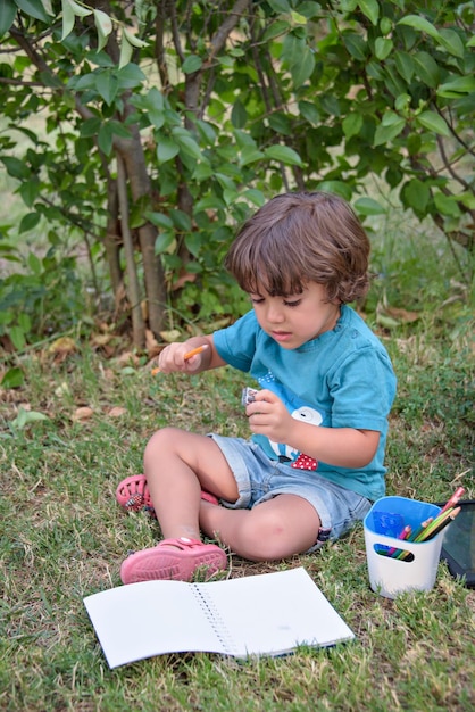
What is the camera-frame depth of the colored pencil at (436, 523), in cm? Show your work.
Edge pixels: (418, 542), (459, 507)
True span parallel to the image plane ≈ 10.9 cm
Span in pixels = √((459 − 418)² + (542 − 507)²) = 54 px
Focal length ≈ 890 px
Distance = focal length × true span / span in pixels = 890 × 10.9 / 54 = 179.6 cm
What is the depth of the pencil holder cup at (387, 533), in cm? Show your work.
Edge pixels: (393, 496), (393, 598)
True span parallel to the image plane ≈ 21.1 cm
Span in pixels = 598 − 496 = 102 px
Distance = focal length × true span / span in pixels = 890 × 21.1 / 102 = 184.1 cm
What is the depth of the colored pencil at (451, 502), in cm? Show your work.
Edge pixels: (463, 487), (440, 514)
True span parallel to the image plane ≈ 7.1 cm
Span in pixels = √((463 − 440)² + (514 − 487)²) = 35 px
Distance = focal length × true span / span in pixels = 890 × 7.1 / 35 = 180.5 cm
